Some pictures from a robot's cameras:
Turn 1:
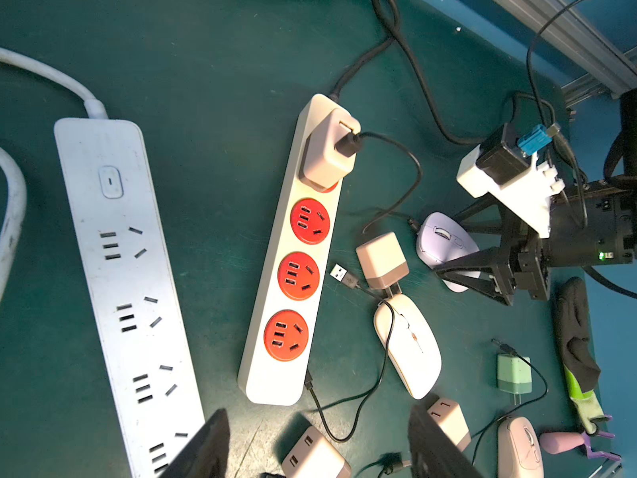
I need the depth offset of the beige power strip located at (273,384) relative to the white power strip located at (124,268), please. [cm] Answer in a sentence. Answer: The beige power strip located at (273,384) sits 3.1 centimetres further back.
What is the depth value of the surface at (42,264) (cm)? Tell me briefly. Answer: 16.5 centimetres or so.
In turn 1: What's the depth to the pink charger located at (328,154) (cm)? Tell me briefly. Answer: Roughly 18.7 centimetres.
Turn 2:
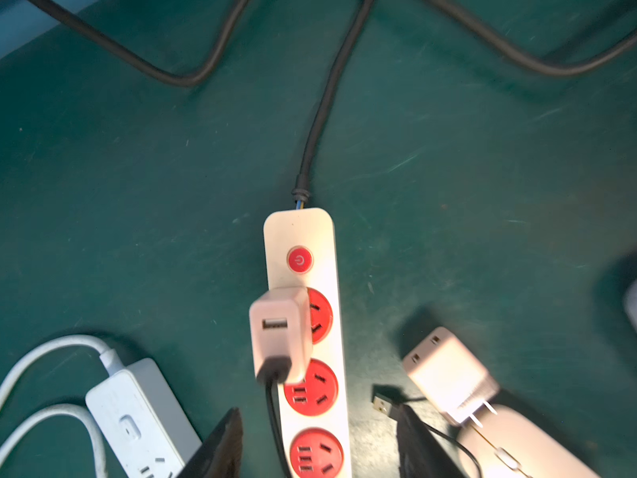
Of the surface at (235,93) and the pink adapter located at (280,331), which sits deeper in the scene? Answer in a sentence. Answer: I'd go with the surface at (235,93).
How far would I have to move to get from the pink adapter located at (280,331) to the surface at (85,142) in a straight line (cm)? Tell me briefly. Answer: About 22.1 centimetres.
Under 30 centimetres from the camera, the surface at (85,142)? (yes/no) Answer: yes
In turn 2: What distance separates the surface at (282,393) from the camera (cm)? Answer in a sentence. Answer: I'd say 17.4 centimetres.
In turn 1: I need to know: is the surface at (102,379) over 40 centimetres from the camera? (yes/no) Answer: no
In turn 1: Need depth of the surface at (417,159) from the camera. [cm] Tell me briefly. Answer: Somewhere near 33.6 centimetres.
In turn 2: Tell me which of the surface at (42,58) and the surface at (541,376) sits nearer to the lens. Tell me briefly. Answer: The surface at (541,376), it seems.
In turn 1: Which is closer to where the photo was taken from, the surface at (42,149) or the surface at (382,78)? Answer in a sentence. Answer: The surface at (42,149) is nearer.
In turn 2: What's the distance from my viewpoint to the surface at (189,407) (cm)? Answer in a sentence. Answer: I'd say 20.9 centimetres.
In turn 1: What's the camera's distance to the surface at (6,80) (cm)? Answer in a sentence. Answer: I'd say 17.3 centimetres.
